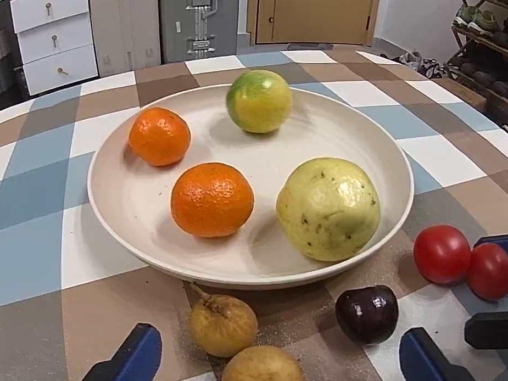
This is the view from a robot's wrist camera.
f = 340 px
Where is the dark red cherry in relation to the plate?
The cherry is on the tablecloth, just in front of the plate.
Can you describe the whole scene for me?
A round table with a checked cloth holds a shallow off-white plate with several fruits on it, and more small fruits lie on the cloth in front of it. Dark gripper parts show along the bottom and right edges. Behind the table are white drawers, a grey case, a wooden door and a rack of shoes.
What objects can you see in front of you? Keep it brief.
Plate, oranges, guava, green-yellow citrus, cherry, small tomatoes, longans, checked tablecloth, drawers, shoes.
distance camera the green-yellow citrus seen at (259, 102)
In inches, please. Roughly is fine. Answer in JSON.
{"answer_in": 10}
